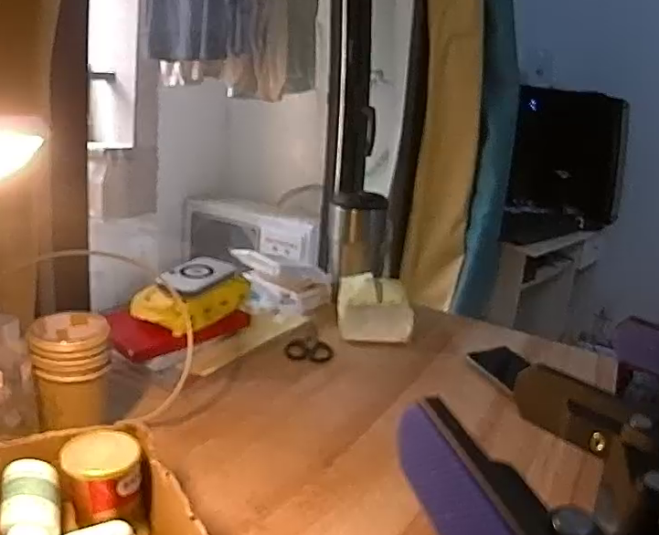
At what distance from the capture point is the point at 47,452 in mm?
357

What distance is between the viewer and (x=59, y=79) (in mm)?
613

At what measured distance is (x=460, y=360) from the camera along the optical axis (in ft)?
2.32

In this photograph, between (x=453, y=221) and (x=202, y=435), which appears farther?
(x=453, y=221)

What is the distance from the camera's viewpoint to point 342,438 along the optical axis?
1.729 feet

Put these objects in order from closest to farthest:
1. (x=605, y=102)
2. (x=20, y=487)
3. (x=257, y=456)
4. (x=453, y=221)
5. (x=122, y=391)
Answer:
(x=20, y=487) → (x=257, y=456) → (x=122, y=391) → (x=453, y=221) → (x=605, y=102)

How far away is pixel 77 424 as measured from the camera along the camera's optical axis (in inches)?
17.15

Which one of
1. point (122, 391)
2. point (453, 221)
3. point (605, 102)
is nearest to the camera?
point (122, 391)

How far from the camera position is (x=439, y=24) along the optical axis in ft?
4.21

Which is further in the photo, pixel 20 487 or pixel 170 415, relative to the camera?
pixel 170 415

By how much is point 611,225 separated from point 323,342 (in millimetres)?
1816

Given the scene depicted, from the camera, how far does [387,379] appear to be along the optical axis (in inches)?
25.53

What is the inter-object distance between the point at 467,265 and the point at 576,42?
52.16 inches

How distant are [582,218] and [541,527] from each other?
195.9 centimetres

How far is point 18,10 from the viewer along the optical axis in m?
0.44

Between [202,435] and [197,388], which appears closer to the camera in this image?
[202,435]

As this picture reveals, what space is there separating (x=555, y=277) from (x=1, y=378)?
1.70m

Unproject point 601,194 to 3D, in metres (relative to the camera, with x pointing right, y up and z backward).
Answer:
(1.001, 0.243, -1.842)

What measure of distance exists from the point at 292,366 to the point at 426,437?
563 mm

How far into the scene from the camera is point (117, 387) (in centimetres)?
56.2

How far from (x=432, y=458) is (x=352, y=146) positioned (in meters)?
1.29

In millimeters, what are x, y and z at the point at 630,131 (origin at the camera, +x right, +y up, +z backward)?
(1252, 510, -1987)

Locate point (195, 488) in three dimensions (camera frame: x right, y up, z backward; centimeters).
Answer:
(-10.2, -18.4, -42.8)
